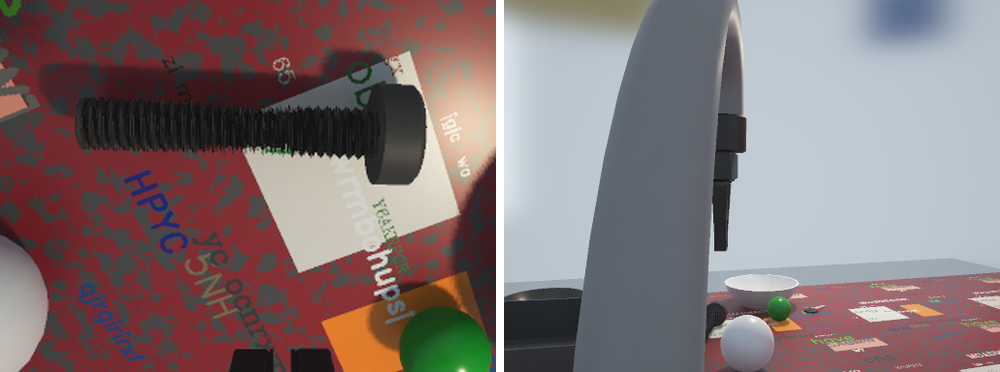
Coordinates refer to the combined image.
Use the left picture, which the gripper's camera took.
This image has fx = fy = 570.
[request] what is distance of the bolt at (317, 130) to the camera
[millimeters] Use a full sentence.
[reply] The distance from the camera to the bolt at (317, 130) is 206 millimeters.
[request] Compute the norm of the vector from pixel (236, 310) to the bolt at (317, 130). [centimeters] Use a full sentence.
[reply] A straight line from pixel (236, 310) to the bolt at (317, 130) would be 10.5 centimeters long.
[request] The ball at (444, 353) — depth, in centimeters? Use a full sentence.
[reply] The ball at (444, 353) sits 23.5 centimeters from the camera.
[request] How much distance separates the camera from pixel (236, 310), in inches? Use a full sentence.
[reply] In camera coordinates, pixel (236, 310) has a depth of 10.6 inches.
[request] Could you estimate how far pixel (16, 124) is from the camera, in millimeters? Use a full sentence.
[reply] The range from the camera to pixel (16, 124) is 233 millimeters.
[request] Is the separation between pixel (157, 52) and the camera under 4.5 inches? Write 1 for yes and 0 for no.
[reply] 0
